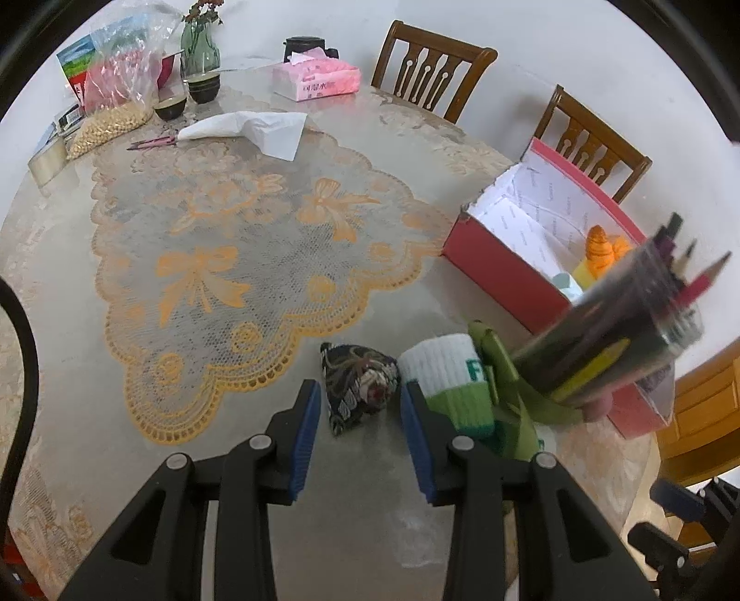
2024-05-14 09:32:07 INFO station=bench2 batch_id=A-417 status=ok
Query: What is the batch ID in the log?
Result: The batch ID is A-417.
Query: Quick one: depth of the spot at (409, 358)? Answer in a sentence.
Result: The depth is 13.6 centimetres.
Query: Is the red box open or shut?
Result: The red box is open.
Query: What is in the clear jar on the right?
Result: Pens and pencils
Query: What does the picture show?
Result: A robot gripper reaches towards a small dark patterned item on a table with a gold lace pattern, with a red box, a jar of pencils and other household items around it.
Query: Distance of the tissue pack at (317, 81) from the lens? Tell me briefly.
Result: Close to 34.7 centimetres.
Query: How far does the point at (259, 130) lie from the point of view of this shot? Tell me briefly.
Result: About 24.7 centimetres.
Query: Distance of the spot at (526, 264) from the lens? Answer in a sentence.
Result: It's 16.9 centimetres away.
